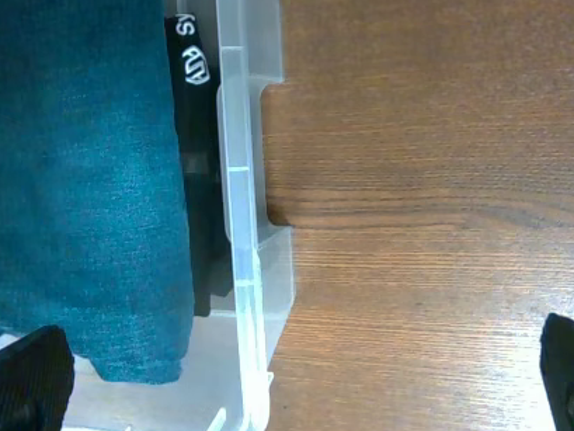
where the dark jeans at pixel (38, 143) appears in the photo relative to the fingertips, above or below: above
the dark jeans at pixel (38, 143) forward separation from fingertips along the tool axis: 14 cm
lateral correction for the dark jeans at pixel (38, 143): left
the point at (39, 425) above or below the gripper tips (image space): below
